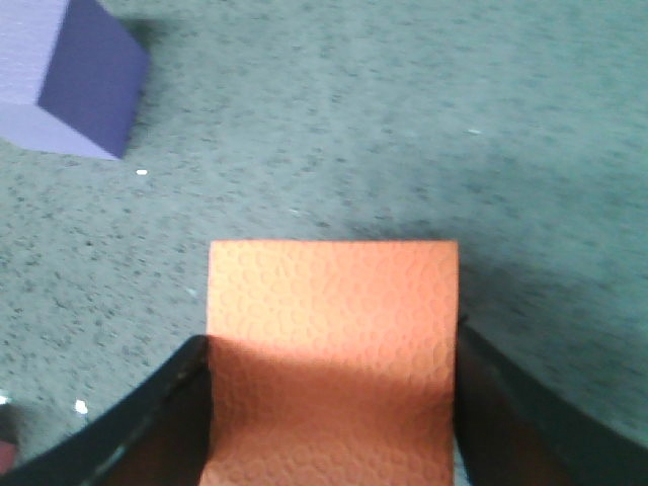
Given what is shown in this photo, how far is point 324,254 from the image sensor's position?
117mm

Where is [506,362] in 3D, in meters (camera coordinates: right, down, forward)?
(0.035, 0.025, 0.094)

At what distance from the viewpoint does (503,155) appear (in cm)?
22.0

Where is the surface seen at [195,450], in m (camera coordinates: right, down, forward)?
(-0.024, 0.042, 0.097)

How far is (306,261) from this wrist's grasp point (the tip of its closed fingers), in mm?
26

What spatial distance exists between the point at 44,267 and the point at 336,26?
0.188 meters

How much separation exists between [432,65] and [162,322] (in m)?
0.174

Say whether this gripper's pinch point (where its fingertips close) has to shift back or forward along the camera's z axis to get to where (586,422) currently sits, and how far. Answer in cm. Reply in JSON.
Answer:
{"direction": "back", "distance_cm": 4.2}

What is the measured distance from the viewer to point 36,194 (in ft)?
0.845

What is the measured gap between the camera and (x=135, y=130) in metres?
0.253

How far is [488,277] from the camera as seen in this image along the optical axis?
0.681 ft

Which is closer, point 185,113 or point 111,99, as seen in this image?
point 111,99

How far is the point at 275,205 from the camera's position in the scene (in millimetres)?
234

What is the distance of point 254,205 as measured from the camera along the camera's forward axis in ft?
0.773

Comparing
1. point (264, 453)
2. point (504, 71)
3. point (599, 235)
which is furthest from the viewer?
point (504, 71)

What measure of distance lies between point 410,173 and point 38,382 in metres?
0.195

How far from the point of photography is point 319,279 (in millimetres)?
116

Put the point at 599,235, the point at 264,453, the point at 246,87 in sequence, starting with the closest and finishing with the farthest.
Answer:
the point at 264,453
the point at 599,235
the point at 246,87

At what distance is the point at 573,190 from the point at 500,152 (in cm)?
3.4

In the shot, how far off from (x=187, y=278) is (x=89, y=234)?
58 mm

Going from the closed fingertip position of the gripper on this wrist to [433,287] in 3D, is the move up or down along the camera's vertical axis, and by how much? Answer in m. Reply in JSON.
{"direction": "up", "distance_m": 0.019}

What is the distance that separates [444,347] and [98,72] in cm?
19.0

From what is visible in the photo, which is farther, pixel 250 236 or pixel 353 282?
pixel 250 236

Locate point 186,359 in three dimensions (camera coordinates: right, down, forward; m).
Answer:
(-0.026, 0.025, 0.099)

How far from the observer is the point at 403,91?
23.7 cm

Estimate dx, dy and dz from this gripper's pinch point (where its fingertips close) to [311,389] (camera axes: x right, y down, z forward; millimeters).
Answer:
(-5, 4, -4)
